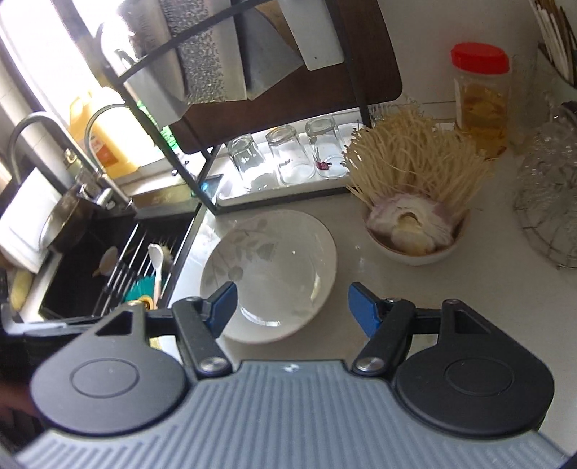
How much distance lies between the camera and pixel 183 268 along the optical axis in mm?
419

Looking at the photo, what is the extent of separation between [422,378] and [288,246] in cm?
32.3

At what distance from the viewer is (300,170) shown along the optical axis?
43.5 centimetres

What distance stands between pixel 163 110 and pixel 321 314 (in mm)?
338

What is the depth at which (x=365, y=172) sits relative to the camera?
27.6 cm

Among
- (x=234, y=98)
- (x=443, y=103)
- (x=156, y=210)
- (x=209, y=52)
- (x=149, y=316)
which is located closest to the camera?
(x=149, y=316)

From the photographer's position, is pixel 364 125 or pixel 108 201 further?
pixel 108 201

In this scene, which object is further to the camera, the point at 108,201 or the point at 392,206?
the point at 108,201

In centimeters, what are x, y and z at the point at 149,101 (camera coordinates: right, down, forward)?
(-19.6, -16.5, 30.3)

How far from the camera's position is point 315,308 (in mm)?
276

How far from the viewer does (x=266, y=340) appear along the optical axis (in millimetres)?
256

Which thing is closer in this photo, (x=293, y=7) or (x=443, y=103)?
(x=293, y=7)

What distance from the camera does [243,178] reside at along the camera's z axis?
18.76 inches

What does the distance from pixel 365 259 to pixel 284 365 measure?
27.9 cm

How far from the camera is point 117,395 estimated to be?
38 millimetres

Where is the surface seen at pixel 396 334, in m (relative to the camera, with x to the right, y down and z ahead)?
(0.030, 0.033, 0.068)

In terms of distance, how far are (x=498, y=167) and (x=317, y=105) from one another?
11.86 inches

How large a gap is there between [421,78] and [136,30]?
0.43 meters

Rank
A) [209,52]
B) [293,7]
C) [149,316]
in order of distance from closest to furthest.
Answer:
[149,316], [293,7], [209,52]

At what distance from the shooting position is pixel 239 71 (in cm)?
27.6

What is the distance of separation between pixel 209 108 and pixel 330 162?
214 millimetres

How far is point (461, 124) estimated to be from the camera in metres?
0.33

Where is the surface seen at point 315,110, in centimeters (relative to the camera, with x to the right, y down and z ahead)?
(3.6, -16.9, 37.7)
